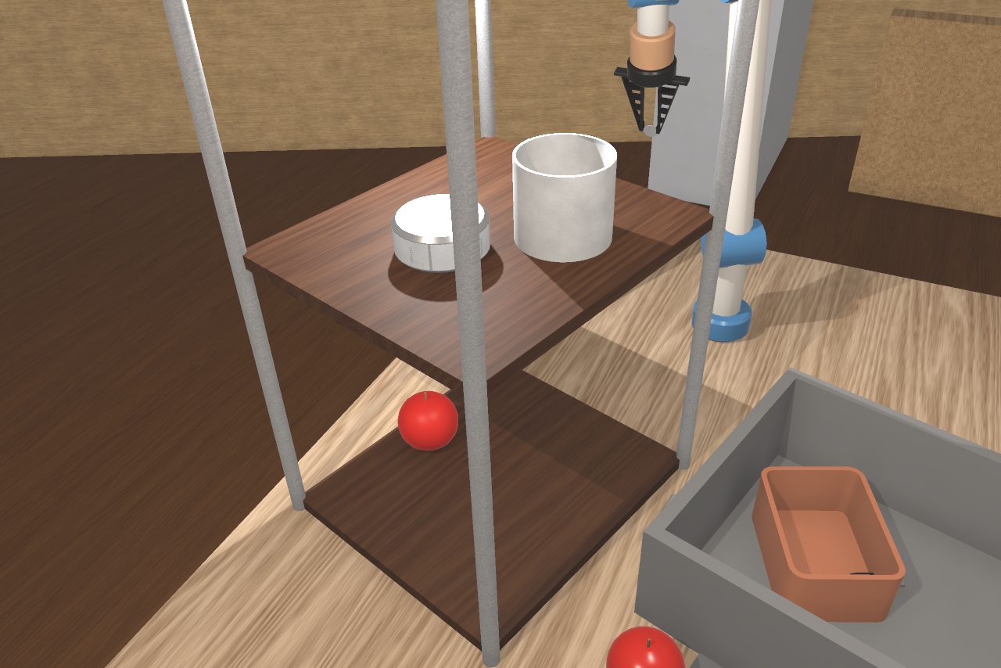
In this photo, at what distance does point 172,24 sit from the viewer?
0.621 m

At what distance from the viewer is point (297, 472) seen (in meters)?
0.908

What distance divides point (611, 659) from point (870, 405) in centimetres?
38.8

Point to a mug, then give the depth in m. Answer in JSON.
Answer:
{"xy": [564, 202], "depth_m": 0.685}

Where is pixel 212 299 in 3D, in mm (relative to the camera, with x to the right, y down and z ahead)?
(-840, -99, 2436)

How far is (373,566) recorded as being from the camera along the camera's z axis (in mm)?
874

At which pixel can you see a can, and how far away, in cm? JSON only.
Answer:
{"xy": [431, 234], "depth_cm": 69.3}

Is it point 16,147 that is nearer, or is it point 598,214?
point 598,214

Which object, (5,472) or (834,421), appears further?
(5,472)

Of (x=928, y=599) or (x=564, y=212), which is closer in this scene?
(x=564, y=212)

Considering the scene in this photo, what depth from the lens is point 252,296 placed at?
0.769 metres

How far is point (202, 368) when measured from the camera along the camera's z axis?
217.7 centimetres

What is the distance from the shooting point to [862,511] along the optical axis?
0.860 m

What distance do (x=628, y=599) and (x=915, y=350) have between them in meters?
0.587

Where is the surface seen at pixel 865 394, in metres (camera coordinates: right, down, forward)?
(0.467, 0.078, 1.070)

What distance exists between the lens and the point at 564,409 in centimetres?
104.2

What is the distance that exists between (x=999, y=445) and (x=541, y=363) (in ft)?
1.848

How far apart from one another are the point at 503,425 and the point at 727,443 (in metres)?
0.291

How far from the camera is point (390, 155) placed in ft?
10.529
